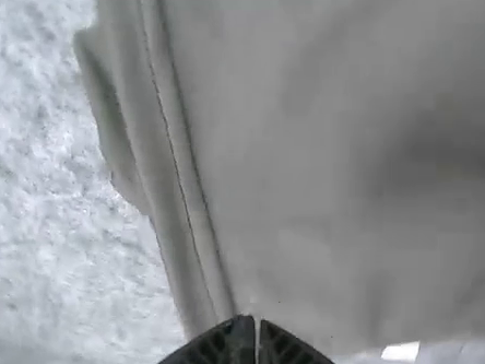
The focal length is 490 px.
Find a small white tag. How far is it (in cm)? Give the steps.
Position in the image: (400, 351)
Endpoints: (382, 351), (417, 351)
Apparent size = 417 - 382 = 35 px
Physical size: about 1.6 cm
Depth = focal length * physical size / apparent size = 490 * 1.6 / 35 = 22.4 cm
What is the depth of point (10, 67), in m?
0.175
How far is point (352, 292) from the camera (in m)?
0.212
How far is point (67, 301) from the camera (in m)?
0.216
